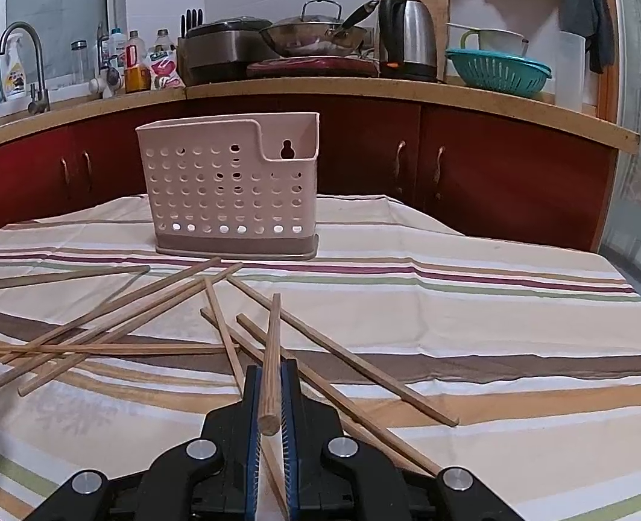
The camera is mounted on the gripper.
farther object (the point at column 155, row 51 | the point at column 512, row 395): the point at column 155, row 51
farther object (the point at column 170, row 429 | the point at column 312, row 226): the point at column 312, row 226
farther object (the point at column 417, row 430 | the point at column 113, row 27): the point at column 113, row 27
